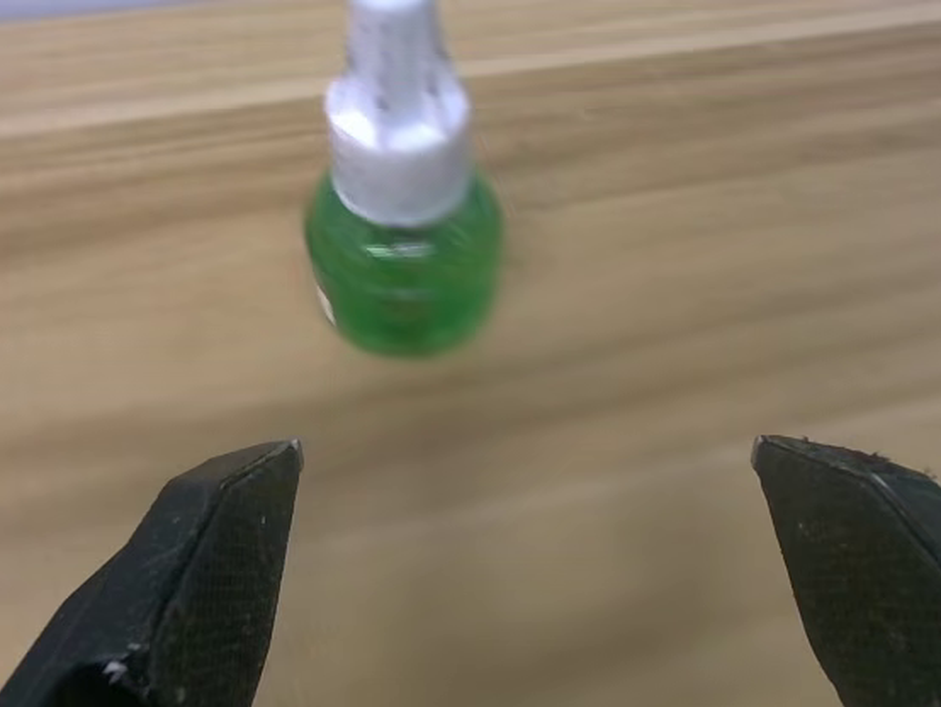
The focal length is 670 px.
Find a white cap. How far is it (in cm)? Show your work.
Pixel: (398, 106)
Opposite edges: (327, 114), (468, 110)
Size in the image = sqrt((468 - 327)**2 + (114 - 110)**2) = 141 px
Actual size ~ 2.5 cm
Depth = focal length * actual size / size in the image = 670 * 2.5 / 141 = 11.9 cm
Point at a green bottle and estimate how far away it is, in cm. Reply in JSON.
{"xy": [401, 220], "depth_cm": 13.2}
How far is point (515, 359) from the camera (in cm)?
17.1
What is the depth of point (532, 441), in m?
0.159
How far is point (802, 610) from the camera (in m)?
0.088
